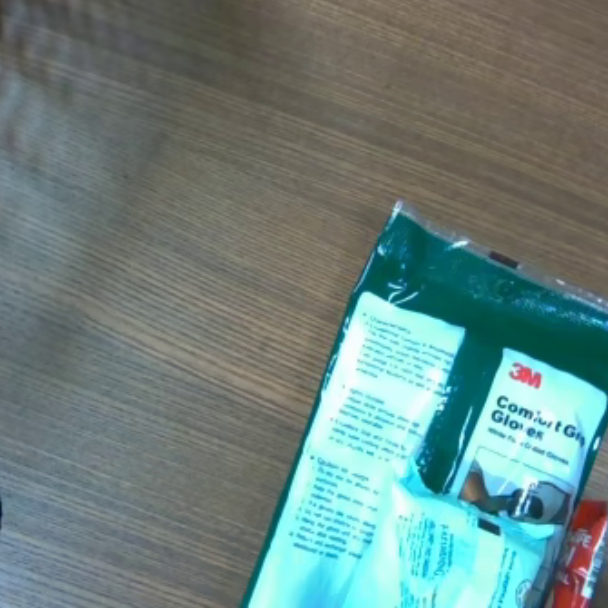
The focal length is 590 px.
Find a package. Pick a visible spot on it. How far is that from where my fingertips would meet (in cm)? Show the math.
Where the fingertips would meet: pixel (301, 492), depth: about 9.5 cm
Package: pixel (463, 405), depth: about 26.7 cm
Forward = object depth - fingertip depth = 26.7 - 9.5 = 17.2 cm
Right of the fingertips: about 7.2 cm
Down from the fingertips: about 2.2 cm
Straight-line distance = sqrt(forward^2 + right^2 + down^2) = sqrt(17.2^2 + 7.2^2 + 2.2^2) = 18.8 cm
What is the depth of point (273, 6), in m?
0.310
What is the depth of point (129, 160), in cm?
28.9
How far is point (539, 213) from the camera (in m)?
0.302
